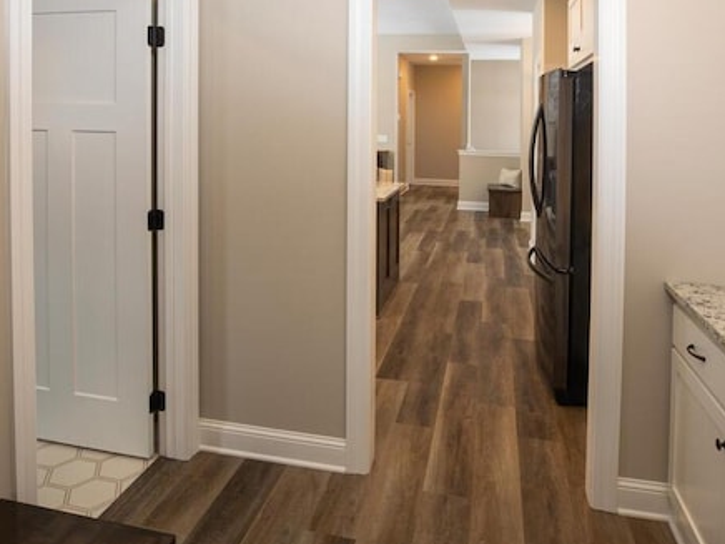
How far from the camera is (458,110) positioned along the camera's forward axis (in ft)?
49.3

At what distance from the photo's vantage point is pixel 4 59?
162 cm

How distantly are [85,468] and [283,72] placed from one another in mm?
1798

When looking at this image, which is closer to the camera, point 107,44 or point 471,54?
point 107,44

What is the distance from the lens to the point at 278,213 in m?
2.73

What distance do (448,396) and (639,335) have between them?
53.9 inches

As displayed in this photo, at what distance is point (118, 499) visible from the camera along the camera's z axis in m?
2.54

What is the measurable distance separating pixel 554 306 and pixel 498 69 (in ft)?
29.5

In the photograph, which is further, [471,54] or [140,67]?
[471,54]

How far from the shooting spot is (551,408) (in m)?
3.49

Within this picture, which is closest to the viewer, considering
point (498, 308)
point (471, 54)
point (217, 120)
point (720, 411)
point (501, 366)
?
point (720, 411)

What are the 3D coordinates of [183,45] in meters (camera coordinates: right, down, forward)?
(-0.70, -0.88, 2.58)

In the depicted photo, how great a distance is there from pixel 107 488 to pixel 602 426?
1887mm

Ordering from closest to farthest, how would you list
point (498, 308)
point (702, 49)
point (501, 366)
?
point (702, 49) < point (501, 366) < point (498, 308)

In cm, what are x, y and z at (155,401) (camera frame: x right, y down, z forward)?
(-87, 54, 281)

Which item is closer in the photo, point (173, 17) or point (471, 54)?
point (173, 17)

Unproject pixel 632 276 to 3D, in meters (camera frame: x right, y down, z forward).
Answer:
(0.95, 0.02, 2.41)

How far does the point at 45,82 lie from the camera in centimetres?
269

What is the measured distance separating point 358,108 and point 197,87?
0.67m

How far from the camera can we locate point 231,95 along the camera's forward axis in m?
2.69

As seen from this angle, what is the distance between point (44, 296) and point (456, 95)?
13211 mm

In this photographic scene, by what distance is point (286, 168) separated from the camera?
269 centimetres

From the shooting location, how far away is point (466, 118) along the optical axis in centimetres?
1122
